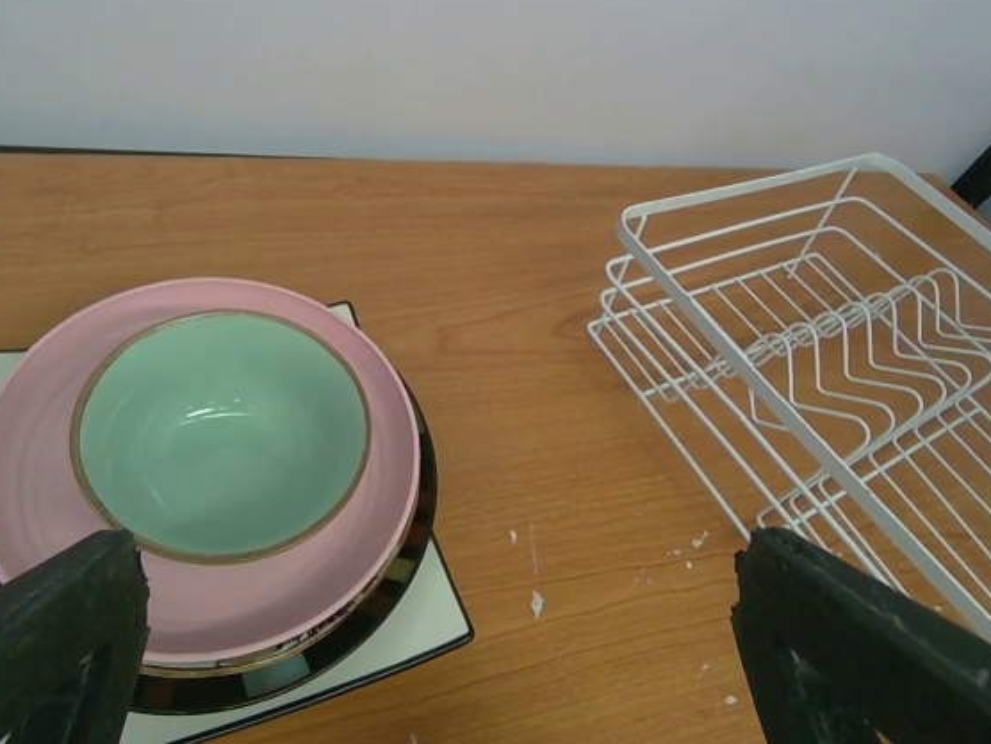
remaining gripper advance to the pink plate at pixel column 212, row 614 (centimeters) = 14.2
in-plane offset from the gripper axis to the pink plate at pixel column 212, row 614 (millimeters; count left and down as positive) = +94, +166
